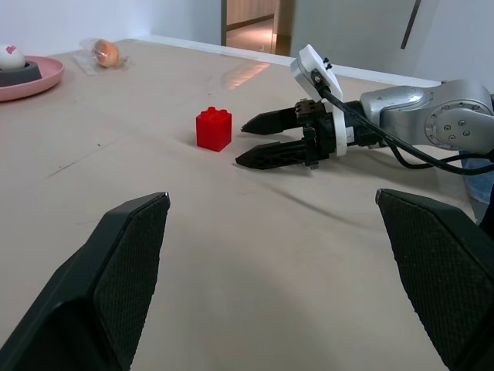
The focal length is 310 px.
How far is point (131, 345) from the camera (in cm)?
7.0
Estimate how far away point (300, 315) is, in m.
0.189
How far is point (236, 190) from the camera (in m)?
0.293
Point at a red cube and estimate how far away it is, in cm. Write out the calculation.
Position in the image: (213, 123)
Endpoints: (214, 107), (214, 150)
Size in pixels = 150 − 107 = 43 px
Physical size ≈ 4.7 cm
Distance from the camera = focal length × physical size / size in pixels = 310 × 4.7 / 43 = 33.9 cm
